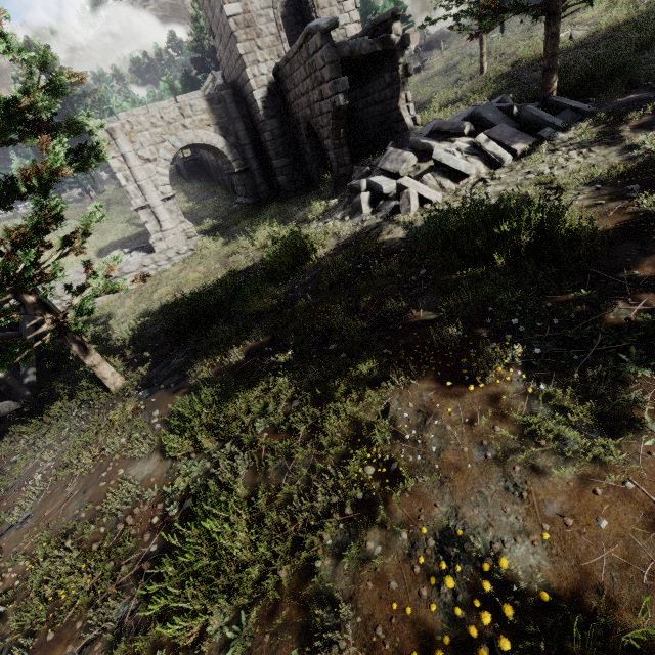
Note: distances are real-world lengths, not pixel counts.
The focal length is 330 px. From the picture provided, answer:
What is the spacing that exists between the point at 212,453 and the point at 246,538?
1540 millimetres

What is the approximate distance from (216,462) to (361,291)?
3.63 meters

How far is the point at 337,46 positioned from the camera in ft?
34.0

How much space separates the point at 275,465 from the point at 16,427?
10002 millimetres

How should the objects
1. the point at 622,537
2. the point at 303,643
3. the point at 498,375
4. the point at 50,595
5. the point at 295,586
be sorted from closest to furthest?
the point at 622,537 < the point at 303,643 < the point at 295,586 < the point at 498,375 < the point at 50,595

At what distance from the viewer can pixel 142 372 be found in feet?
26.4

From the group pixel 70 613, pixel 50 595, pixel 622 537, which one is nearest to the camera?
pixel 622 537

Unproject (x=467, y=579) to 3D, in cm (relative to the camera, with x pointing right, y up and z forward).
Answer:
(90, -163, 212)

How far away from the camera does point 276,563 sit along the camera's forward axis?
2867mm

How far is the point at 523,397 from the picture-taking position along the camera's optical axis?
3059 millimetres

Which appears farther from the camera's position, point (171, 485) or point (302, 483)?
point (171, 485)

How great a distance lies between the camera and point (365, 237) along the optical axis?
787cm

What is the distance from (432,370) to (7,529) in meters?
7.02

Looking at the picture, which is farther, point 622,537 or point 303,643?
point 303,643

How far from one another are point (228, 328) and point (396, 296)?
3893 mm

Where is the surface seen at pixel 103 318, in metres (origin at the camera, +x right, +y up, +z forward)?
(-10.14, 0.39, 14.84)

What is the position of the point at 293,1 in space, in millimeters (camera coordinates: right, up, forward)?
(-1930, 18351, 18438)

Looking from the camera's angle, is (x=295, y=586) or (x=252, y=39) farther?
(x=252, y=39)

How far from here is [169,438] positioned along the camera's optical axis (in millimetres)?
4512

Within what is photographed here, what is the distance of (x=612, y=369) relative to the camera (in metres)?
2.96

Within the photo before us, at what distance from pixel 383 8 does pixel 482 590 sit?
213 feet

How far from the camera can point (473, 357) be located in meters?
3.59

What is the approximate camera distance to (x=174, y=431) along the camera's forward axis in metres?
4.68
